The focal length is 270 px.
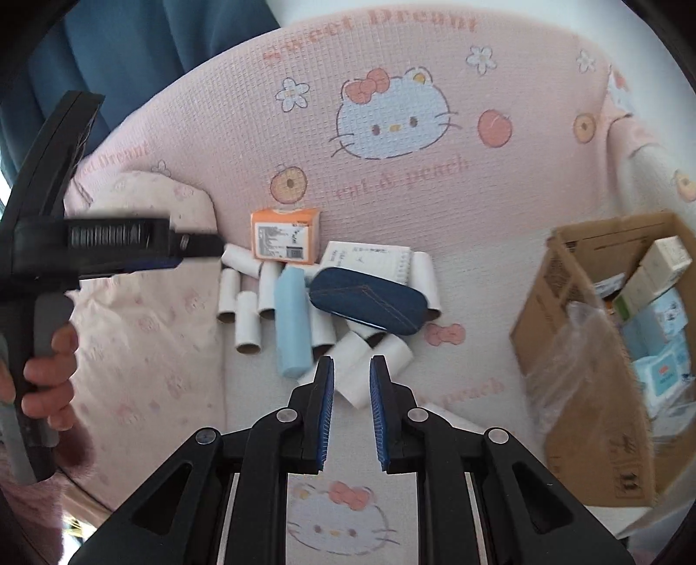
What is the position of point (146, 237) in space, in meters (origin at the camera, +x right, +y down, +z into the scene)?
(-0.112, -0.030, 0.117)

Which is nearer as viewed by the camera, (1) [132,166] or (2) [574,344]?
(2) [574,344]

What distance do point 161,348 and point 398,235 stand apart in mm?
404

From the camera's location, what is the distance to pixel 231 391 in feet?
1.187

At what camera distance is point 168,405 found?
0.269 m

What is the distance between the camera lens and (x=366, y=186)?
391 mm

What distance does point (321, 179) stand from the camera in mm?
390

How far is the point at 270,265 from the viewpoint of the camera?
438 millimetres

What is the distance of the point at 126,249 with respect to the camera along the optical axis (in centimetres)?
10.6

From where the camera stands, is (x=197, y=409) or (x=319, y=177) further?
(x=319, y=177)

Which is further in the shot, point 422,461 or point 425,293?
point 425,293

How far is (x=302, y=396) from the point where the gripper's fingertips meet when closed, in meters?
0.045

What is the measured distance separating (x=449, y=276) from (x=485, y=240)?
0.102 meters

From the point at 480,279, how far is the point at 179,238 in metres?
0.386

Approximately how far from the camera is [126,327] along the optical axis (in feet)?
0.921

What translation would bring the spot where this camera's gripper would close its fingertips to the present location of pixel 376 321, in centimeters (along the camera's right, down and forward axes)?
(3.1, -0.1, 17.7)

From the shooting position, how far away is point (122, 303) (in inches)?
11.53

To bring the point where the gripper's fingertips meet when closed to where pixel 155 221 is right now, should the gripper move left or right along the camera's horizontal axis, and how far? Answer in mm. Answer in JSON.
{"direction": "left", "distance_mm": 112}

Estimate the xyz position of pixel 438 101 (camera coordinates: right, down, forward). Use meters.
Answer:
(0.133, -0.278, 0.309)

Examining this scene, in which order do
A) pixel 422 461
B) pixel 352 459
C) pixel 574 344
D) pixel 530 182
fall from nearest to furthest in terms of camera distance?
pixel 422 461
pixel 574 344
pixel 352 459
pixel 530 182

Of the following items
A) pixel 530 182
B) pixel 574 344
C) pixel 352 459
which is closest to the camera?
pixel 574 344

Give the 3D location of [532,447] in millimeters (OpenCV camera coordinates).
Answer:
(219, 187, 222)

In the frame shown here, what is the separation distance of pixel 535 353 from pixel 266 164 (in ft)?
1.459

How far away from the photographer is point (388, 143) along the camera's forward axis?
1.158ft

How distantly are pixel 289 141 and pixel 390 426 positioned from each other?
406mm

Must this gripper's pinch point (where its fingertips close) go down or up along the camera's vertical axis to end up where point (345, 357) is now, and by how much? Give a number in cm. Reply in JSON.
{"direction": "down", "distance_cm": 4.6}

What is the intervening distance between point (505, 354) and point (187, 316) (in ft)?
1.554
